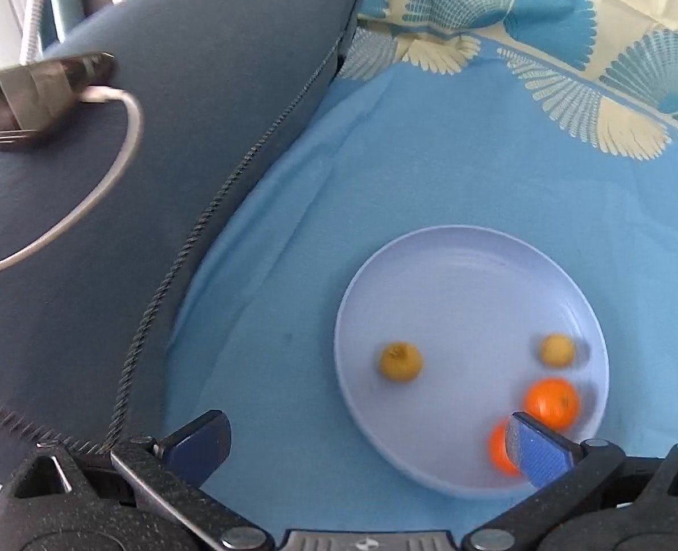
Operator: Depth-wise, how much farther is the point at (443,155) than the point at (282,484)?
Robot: 15.0 centimetres.
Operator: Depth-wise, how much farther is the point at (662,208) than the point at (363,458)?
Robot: 12.2 centimetres.
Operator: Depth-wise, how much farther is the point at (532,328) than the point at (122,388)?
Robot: 6.4 centimetres.
